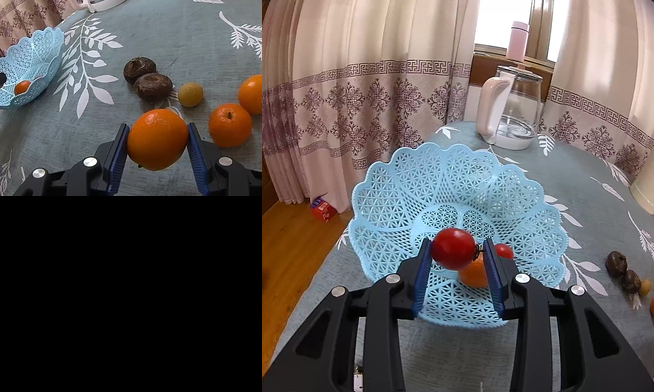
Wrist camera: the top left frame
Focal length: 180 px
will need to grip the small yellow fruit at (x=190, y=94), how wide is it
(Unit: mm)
roughly 27 mm

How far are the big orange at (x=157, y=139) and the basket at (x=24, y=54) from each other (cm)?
roughly 40.6 cm

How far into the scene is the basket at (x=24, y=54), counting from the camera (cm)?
roughly 33.0 cm

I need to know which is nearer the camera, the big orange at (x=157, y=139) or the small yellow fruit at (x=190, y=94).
the big orange

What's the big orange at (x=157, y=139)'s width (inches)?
roughly 1.4 in

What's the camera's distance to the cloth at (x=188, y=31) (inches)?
roughly 11.2 in

